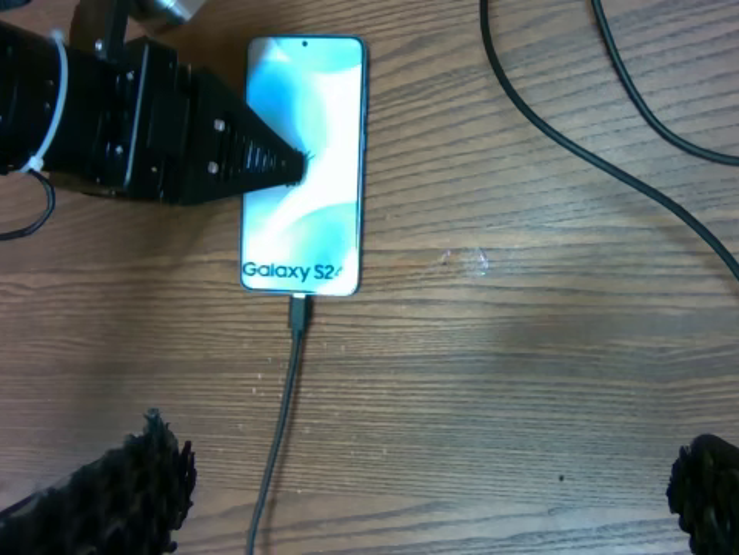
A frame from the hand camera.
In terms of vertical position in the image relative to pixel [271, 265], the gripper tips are further down.
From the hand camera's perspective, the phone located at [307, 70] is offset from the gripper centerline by 5.9 centimeters up.
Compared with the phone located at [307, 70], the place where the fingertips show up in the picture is lower.
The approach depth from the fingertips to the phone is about 26.1 centimeters.
